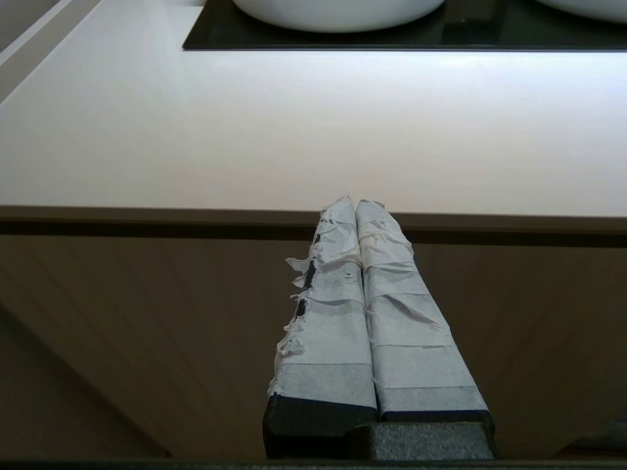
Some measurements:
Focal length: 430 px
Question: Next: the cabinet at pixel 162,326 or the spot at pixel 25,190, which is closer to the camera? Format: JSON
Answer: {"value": "spot at pixel 25,190"}

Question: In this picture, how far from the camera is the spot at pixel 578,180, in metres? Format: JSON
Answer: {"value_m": 0.334}

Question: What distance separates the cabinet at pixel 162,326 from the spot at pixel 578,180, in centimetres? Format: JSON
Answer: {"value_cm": 43.7}

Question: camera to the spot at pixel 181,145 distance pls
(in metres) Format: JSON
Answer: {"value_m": 0.386}

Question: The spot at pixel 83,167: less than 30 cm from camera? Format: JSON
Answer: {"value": false}

